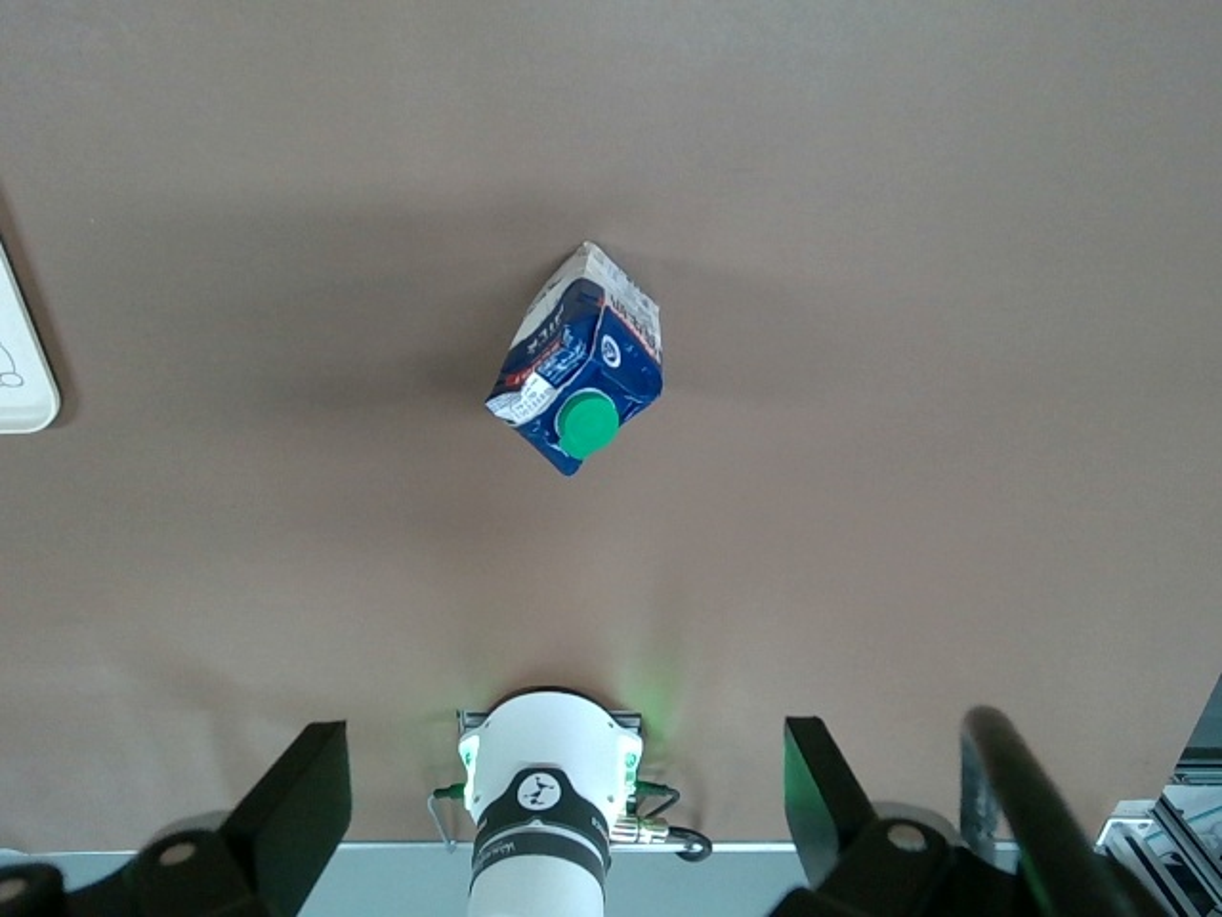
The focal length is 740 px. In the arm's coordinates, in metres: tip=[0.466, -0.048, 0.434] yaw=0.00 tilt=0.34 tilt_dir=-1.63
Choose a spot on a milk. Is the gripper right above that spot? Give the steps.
Milk: pixel (583, 363)
Where the gripper would land: (598, 371)
Offset right in the image ≈ -0.007 m
Offset up in the image ≈ 0.005 m
Image right, in the arm's axes = (cos(yaw), sin(yaw)) = (cos(0.00), sin(0.00)) = (1.000, 0.000)
Image up, in the arm's axes = (-sin(yaw), cos(yaw)) = (0.000, 1.000)
Move = offset right × image right + offset up × image up = -0.007 × (1.000, 0.000) + 0.005 × (0.000, 1.000) = (-0.007, 0.005) m
Target = tip + move = (0.466, -0.048) + (-0.007, 0.005) = (0.459, -0.043) m
Distance to move = √((-0.007)² + 0.005²) = 0.009 m
Lined up (within 0.02 m)? 0.009 < 0.02, so yes
